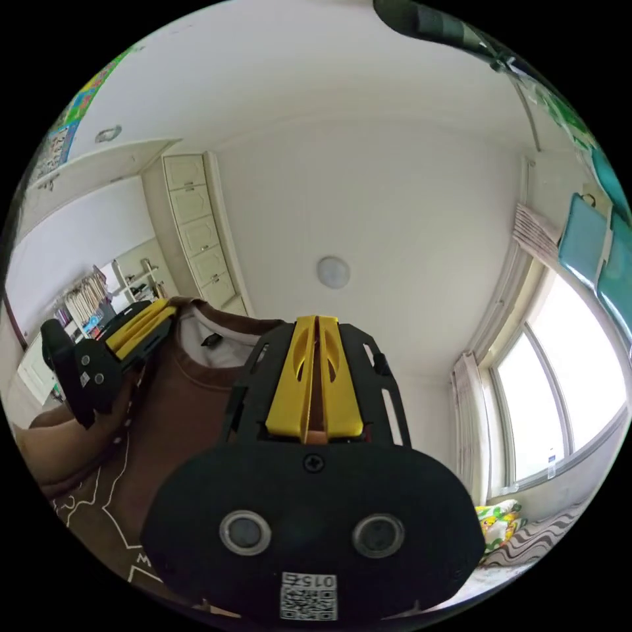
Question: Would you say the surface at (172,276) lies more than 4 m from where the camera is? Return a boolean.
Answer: false

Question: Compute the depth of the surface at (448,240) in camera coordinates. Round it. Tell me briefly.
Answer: The camera is 1.4 m from the surface at (448,240).

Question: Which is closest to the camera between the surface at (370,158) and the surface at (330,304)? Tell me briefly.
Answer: The surface at (370,158) is in front.

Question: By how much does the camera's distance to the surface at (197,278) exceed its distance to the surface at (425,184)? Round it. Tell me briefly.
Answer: It's 1.0 m farther away.

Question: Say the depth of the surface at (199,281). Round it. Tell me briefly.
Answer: It's roughly 2.3 m from the lens.

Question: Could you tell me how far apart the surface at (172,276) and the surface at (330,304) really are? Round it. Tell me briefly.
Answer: About 2.5 m apart.

